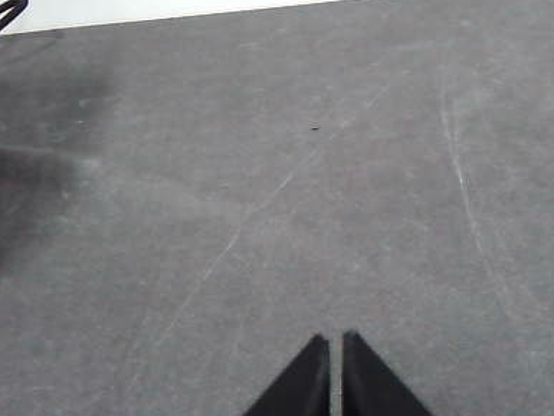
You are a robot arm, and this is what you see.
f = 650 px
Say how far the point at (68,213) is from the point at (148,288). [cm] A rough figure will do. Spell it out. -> nine centimetres
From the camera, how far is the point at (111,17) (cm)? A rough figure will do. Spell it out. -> sixty-eight centimetres
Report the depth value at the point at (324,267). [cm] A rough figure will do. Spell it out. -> thirty-three centimetres
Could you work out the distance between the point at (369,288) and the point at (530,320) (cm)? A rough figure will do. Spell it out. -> seven centimetres
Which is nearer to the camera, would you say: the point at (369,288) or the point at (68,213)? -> the point at (369,288)
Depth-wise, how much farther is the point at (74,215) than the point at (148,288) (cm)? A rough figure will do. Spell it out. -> six centimetres
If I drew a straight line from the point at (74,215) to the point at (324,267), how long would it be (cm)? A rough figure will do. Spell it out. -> sixteen centimetres
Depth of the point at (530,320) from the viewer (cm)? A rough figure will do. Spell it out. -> twenty-eight centimetres
